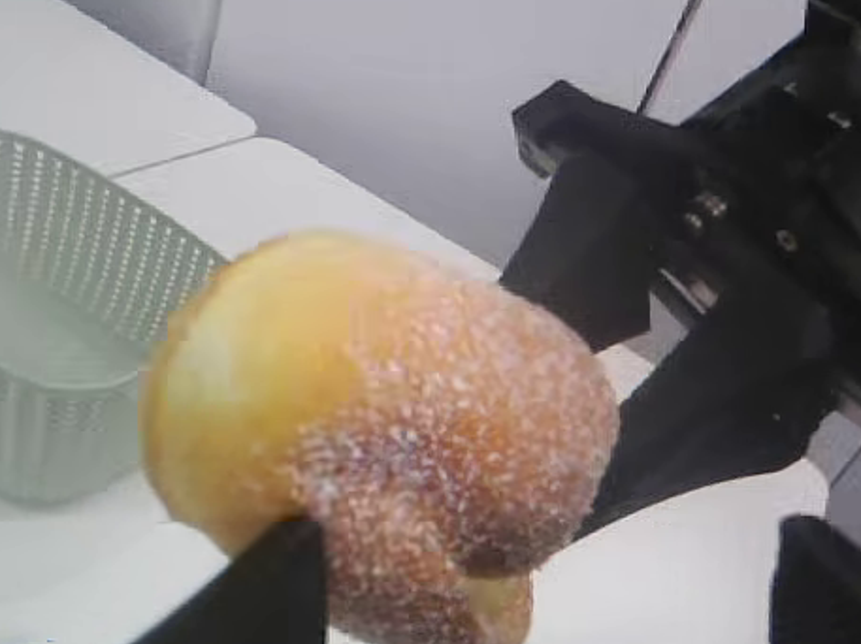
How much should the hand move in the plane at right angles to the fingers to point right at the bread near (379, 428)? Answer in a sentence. You point straight at the bread near (379, 428) after moving 2.2 centimetres left and 1.9 centimetres up.
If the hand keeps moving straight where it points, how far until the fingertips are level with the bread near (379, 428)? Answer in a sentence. Along the gripper's pointing direction, the bread near (379, 428) lies ahead of the fingertips by 0.6 centimetres.
